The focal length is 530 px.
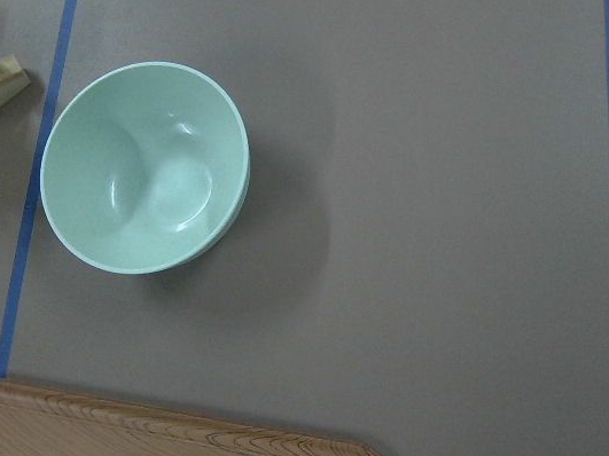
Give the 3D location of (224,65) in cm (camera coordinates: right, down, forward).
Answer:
(-5.9, -12.0, 39.1)

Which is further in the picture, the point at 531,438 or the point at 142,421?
the point at 142,421

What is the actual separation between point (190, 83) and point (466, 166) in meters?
0.185

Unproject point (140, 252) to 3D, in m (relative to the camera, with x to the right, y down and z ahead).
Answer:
(-0.106, 0.016, 0.343)

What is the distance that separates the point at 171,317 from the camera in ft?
1.176

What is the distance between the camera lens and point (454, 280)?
334 millimetres

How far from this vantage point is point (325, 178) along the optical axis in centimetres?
36.1

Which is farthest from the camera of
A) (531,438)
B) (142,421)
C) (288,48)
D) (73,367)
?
(288,48)

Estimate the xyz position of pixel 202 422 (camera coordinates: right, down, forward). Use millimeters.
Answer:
(-64, 121, 335)

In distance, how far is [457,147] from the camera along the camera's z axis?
35.1 cm

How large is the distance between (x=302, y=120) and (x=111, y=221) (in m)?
0.148

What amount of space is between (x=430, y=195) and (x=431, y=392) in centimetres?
12.3

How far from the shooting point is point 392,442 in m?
0.321

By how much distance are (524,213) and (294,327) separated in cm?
16.2

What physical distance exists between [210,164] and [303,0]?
0.465 ft

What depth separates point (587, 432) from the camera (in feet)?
1.003

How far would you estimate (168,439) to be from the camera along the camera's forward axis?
33.2 centimetres

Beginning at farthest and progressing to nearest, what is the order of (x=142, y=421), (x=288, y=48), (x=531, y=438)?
(x=288, y=48) → (x=142, y=421) → (x=531, y=438)

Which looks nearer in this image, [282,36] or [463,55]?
[463,55]

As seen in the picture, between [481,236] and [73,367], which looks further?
[73,367]

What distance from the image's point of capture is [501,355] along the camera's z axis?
1.053 ft

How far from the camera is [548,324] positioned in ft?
1.051

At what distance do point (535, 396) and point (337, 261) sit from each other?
140mm
